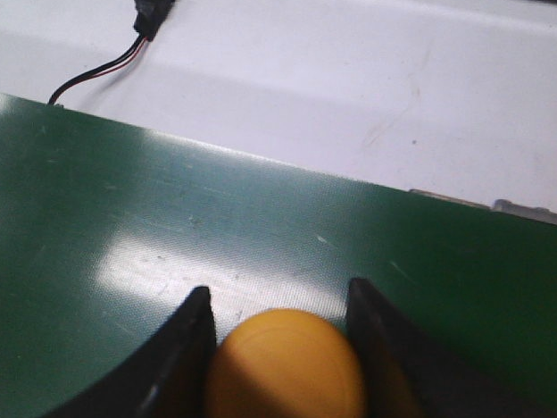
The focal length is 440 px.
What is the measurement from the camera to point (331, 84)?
278mm

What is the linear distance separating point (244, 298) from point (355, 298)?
2.81 inches

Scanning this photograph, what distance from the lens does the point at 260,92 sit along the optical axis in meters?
0.283

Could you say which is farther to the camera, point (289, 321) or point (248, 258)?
point (248, 258)

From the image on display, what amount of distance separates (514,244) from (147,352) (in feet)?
0.472

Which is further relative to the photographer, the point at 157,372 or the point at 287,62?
the point at 287,62

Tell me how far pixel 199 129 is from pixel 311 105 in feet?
0.239

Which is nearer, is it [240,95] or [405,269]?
[405,269]

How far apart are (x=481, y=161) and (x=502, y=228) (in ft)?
0.302

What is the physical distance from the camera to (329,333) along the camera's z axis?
97mm

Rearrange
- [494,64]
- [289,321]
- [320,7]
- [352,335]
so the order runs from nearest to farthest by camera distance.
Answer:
[289,321] → [352,335] → [494,64] → [320,7]

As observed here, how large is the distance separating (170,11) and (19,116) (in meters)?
0.144

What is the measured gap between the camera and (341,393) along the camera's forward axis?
8.9cm

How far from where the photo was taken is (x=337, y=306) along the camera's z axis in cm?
17.0

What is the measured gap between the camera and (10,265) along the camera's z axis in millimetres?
194

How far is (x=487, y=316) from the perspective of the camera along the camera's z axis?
16.3 centimetres

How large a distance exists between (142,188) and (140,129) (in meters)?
0.030

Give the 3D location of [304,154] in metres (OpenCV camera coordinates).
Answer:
(0.016, -0.033, 0.266)

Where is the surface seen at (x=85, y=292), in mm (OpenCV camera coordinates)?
(-81, 35, 186)

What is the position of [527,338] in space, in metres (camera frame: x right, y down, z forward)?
(0.090, 0.047, 0.160)

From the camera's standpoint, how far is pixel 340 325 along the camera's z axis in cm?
16.8

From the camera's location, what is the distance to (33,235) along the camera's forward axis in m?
0.196

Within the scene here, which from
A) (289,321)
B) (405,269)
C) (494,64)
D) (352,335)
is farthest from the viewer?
(494,64)
